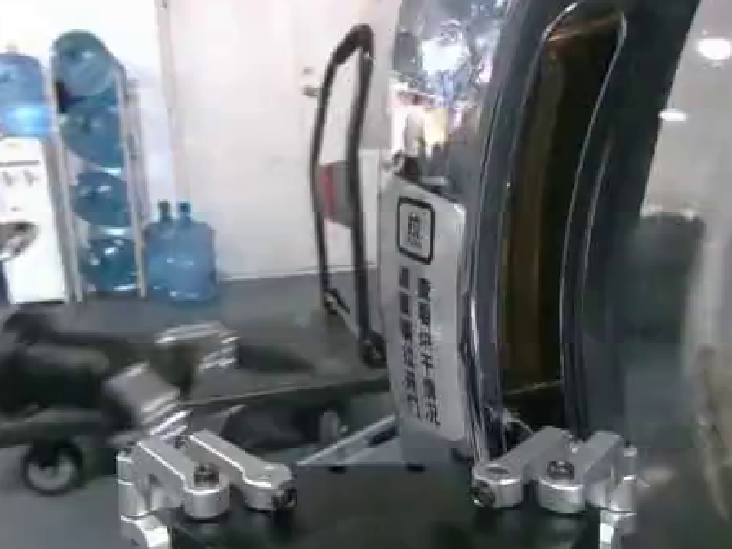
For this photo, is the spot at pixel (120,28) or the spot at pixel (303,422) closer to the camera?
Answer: spot at pixel (303,422)
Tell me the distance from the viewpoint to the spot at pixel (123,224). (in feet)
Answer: 9.4
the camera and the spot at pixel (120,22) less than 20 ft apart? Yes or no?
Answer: Yes
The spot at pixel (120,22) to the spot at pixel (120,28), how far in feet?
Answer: 0.1
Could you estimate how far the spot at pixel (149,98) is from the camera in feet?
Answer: 9.6
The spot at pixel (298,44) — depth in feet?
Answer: 9.7
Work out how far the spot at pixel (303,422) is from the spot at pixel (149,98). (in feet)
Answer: 8.1
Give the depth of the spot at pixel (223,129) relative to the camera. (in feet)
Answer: 9.9
